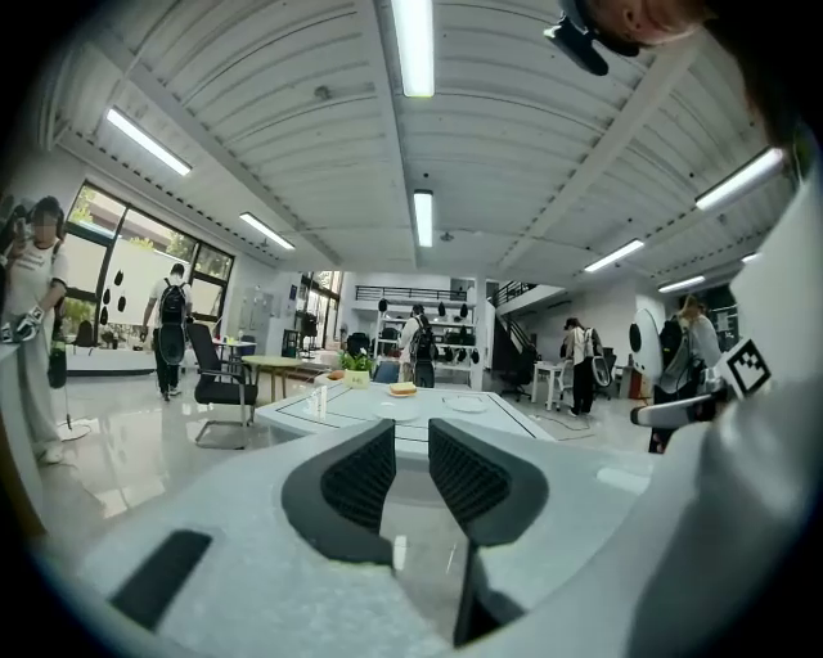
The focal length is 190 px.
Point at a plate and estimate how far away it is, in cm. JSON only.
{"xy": [401, 411], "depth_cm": 57.7}
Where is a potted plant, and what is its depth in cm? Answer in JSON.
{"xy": [358, 366], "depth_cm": 86.0}
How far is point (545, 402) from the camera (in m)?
3.092
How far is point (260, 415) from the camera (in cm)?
40.9
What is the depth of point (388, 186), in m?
2.100
